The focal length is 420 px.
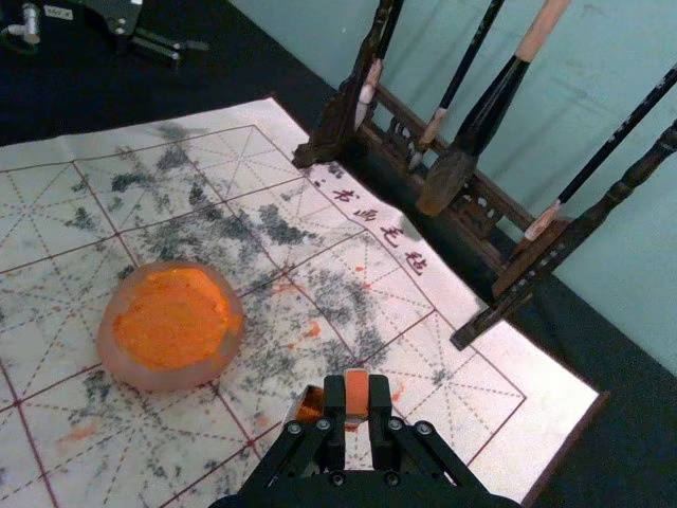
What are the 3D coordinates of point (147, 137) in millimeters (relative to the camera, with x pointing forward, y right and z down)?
(429, -195, -121)

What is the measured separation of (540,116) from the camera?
413 mm

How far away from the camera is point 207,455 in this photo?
252 millimetres

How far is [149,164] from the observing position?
0.41 meters

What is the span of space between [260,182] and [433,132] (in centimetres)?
17.8

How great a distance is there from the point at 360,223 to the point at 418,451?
1.006ft

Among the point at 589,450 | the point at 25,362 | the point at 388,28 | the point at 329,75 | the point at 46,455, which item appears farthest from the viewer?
the point at 329,75

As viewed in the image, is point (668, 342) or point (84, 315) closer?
point (84, 315)

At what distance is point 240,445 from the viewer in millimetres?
261

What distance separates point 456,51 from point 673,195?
9.99 inches

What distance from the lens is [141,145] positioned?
41.9cm

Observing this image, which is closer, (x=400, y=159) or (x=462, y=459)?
(x=462, y=459)

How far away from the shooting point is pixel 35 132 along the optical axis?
38.8 centimetres

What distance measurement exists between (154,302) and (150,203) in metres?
0.12

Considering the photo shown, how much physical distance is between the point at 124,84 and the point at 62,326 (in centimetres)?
31.7

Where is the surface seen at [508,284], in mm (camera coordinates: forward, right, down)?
(337, 140, 24)

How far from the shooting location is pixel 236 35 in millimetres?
626

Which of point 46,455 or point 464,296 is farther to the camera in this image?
point 464,296

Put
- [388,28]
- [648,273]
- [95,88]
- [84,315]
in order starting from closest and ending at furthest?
[84,315], [388,28], [648,273], [95,88]

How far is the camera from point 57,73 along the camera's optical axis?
1.484 ft

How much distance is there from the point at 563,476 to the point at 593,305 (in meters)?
0.20

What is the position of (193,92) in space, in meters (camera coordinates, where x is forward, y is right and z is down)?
(0.500, -0.172, -0.195)

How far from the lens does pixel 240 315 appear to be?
0.30 metres
